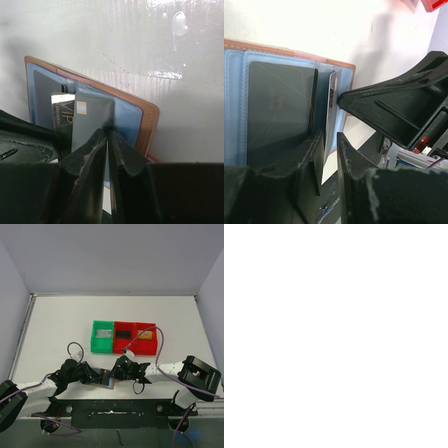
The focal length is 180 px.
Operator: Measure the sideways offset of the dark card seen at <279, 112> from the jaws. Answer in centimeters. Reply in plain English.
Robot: About 3.4 centimeters to the left.
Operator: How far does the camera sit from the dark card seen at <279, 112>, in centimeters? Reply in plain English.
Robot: About 12.7 centimeters from the camera.
